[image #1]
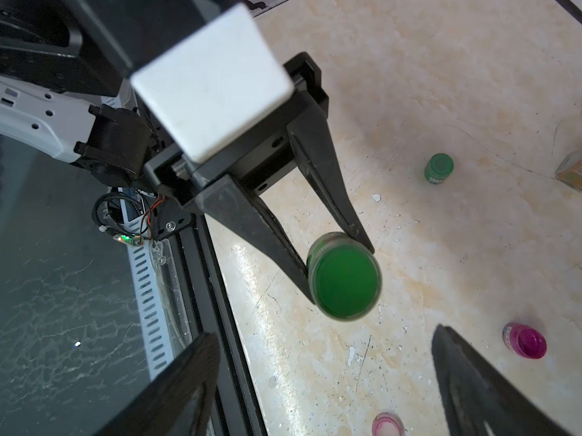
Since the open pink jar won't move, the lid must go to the right in the image to meet it.
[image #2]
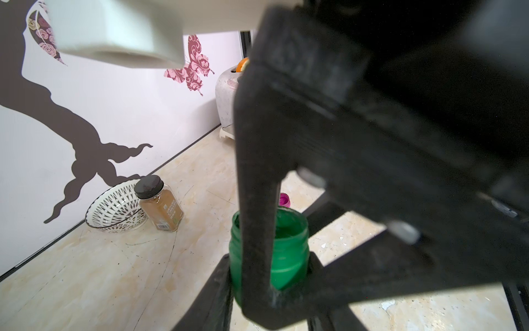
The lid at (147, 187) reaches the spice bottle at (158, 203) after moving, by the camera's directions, 1.6 centimetres right, 2.7 centimetres down and 0.6 centimetres forward.
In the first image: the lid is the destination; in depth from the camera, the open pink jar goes closer
